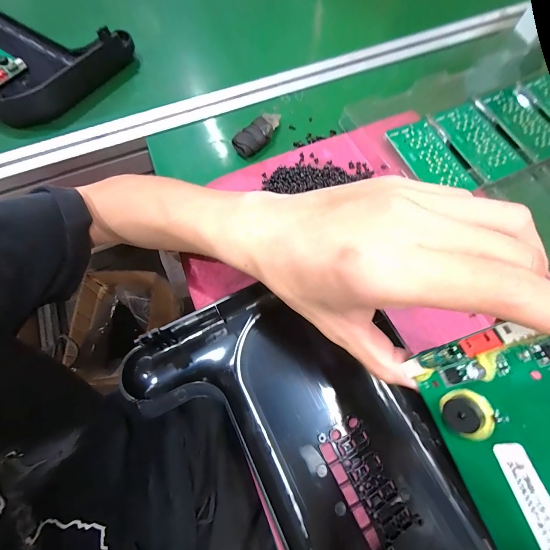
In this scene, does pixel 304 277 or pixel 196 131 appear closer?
pixel 304 277

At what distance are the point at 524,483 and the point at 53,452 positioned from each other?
1.127 ft

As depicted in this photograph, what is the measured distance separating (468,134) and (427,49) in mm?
173

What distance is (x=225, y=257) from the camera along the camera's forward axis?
0.171 meters

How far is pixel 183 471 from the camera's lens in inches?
14.54

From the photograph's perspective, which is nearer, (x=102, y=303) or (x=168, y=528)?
(x=168, y=528)

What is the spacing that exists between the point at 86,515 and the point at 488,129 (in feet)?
1.967

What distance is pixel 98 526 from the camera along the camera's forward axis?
0.947 ft

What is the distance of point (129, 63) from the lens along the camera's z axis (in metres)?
0.415

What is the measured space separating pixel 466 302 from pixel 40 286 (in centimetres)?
28.4

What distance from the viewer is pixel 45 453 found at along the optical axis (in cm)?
25.7

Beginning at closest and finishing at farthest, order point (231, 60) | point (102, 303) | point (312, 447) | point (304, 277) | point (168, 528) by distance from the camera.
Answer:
point (304, 277) < point (312, 447) < point (168, 528) < point (102, 303) < point (231, 60)

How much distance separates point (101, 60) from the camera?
38.6cm

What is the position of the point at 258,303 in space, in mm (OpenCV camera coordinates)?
(-15, 26, 261)

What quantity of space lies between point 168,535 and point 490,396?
40.4cm

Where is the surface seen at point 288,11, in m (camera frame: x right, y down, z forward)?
(0.049, -0.938, 1.049)

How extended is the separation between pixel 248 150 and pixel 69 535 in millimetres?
426

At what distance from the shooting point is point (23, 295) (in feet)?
0.720

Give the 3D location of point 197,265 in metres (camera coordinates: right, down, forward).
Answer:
(-0.079, -0.010, 0.295)

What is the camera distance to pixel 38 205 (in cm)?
23.9

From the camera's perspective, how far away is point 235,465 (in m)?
0.385

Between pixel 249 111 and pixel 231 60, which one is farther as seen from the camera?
pixel 231 60

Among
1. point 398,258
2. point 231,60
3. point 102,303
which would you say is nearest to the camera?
point 398,258
